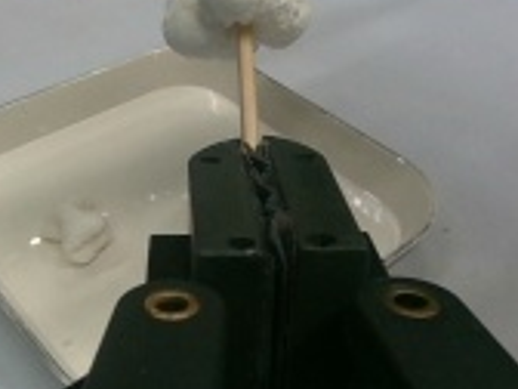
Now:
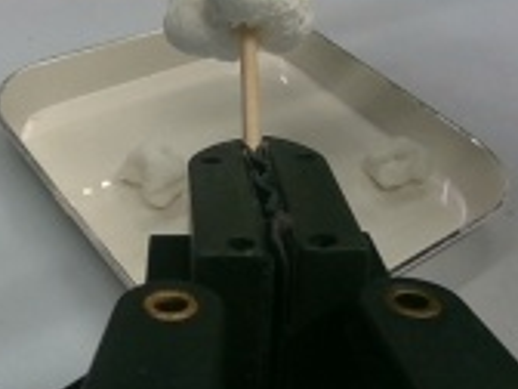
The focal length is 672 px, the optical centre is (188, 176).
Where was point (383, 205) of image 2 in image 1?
hidden
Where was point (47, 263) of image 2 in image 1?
out of view
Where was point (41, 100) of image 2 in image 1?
out of view
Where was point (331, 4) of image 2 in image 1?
hidden
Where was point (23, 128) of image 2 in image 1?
out of view
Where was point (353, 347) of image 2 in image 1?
on the gripper
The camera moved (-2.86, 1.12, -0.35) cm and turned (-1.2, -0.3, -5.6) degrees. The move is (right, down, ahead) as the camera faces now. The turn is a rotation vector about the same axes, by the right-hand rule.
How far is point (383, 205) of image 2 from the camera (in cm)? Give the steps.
Same point in image 1: hidden, so can't triangulate
Estimated depth ≈ 24.8 cm
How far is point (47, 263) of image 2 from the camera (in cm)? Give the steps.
Same point in image 1: out of view, so can't triangulate
Estimated depth ≈ 21.5 cm
